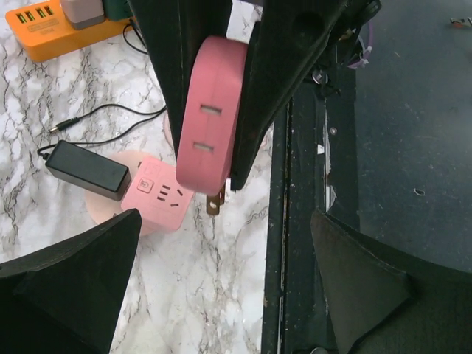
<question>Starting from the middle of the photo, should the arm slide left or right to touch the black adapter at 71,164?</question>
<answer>left</answer>
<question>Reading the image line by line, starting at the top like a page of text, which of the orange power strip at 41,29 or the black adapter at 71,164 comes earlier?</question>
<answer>the orange power strip</answer>
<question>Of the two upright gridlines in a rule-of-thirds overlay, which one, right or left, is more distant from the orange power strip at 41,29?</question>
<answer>right</answer>
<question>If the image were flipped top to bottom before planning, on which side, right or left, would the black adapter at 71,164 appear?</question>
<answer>left</answer>
